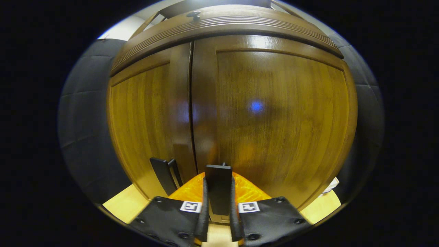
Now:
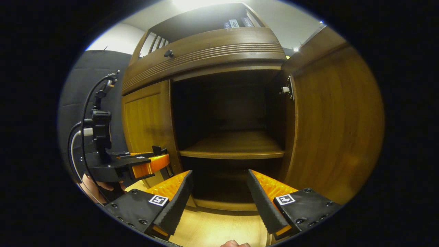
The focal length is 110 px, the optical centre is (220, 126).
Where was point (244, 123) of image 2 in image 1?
hidden
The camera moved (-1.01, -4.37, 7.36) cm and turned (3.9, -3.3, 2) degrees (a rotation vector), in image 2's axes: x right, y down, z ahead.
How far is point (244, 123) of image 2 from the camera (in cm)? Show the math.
In image 1: hidden, so can't triangulate
Depth ≈ 52.4 cm
